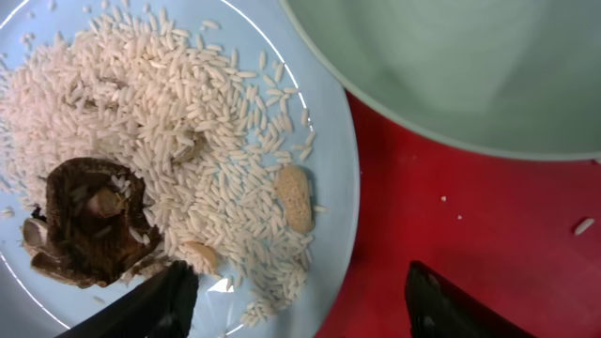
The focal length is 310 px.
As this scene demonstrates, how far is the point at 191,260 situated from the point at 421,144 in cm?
9.8

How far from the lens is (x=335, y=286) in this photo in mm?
109

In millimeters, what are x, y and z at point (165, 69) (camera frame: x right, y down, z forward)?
(-52, -38, 117)

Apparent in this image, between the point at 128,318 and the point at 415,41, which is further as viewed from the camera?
the point at 415,41

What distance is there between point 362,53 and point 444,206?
0.061 meters

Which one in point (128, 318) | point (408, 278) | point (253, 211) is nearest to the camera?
point (128, 318)

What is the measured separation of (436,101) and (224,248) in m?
0.095

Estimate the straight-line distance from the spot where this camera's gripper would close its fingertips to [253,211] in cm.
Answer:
3.2

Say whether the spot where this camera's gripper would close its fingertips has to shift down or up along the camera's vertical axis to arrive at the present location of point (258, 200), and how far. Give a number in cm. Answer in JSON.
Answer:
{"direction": "up", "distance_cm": 2.2}

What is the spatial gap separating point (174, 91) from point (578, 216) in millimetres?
149

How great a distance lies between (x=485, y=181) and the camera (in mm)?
104

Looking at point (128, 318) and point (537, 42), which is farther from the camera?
point (537, 42)

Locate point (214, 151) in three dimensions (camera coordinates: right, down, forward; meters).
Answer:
(-0.033, -0.007, 0.117)

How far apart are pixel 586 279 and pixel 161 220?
0.502ft

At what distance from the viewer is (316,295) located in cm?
11.2

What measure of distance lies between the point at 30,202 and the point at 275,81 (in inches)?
4.83

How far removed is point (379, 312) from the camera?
0.115 m

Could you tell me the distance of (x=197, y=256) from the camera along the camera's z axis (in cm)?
11.9

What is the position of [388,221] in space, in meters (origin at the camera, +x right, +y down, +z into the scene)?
(0.032, 0.019, 0.111)

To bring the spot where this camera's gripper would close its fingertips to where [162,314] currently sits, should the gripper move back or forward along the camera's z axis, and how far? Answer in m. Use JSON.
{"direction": "back", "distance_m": 0.020}

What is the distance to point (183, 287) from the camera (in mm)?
87

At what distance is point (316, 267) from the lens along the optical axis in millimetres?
112

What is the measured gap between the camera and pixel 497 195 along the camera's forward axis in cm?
10.4

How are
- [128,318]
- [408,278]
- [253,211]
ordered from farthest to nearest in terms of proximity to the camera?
[253,211]
[408,278]
[128,318]

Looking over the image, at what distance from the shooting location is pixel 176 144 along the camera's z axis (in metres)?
0.116

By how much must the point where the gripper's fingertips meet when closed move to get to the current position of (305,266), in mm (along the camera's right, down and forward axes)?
(3, 3, 19)

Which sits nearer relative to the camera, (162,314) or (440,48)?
(162,314)
